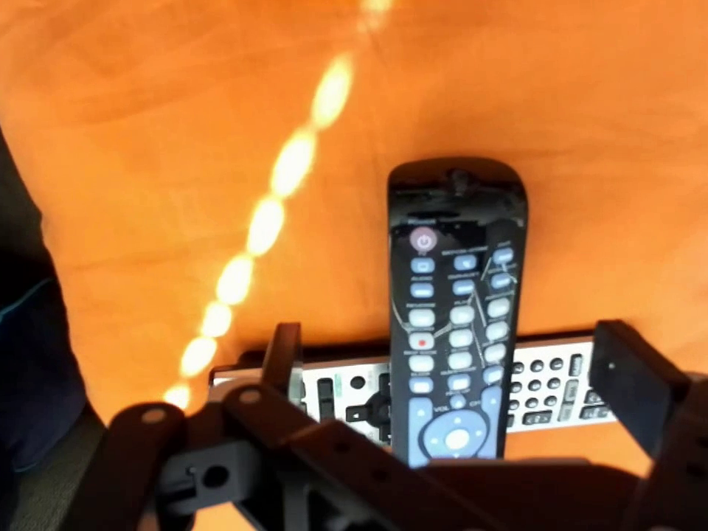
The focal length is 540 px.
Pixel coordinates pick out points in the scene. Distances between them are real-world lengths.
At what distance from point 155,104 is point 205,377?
0.399 ft

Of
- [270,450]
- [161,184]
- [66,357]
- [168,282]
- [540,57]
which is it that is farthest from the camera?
[66,357]

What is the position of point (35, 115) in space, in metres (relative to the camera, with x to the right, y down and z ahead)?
(-0.122, -0.058, 0.207)

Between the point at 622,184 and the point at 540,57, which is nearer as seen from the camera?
the point at 540,57

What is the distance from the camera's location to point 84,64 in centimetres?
19.4

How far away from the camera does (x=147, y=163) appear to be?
0.201m

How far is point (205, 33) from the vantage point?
0.182 m

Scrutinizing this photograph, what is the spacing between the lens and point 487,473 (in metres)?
0.094

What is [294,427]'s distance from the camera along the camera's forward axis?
0.325 feet

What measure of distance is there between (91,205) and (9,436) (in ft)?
0.909

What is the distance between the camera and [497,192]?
0.585 feet

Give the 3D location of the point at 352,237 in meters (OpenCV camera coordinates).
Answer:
(0.000, -0.011, 0.211)

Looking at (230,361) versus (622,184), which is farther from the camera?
(230,361)

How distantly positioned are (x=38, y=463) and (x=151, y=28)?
40.4 centimetres

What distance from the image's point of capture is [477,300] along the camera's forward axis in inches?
7.29

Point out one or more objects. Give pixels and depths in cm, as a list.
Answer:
- black remote (459, 314): 18.5 cm
- orange cushion (580, 147): 19.7 cm
- silver-faced remote (546, 391): 24.1 cm

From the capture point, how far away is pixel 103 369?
0.253m

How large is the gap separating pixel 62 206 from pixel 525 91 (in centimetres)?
18.5
